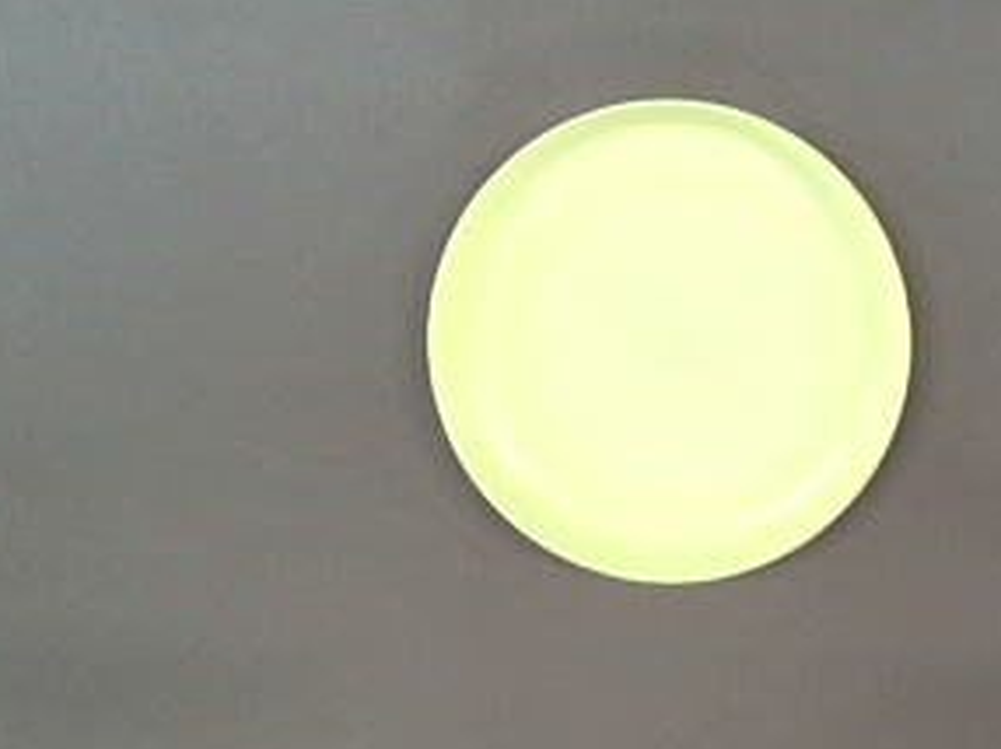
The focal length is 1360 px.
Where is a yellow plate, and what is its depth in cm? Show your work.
Location: (670, 306)
Edge pixels: (428, 343), (908, 343)
Size in pixels = 908 - 428 = 480 px
Real size ≈ 18.5 cm
Distance from the camera = focal length × real size / size in pixels = 1360 × 18.5 / 480 = 52.4 cm
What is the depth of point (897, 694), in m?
0.573
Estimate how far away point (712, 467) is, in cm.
54.4
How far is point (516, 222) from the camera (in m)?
0.515
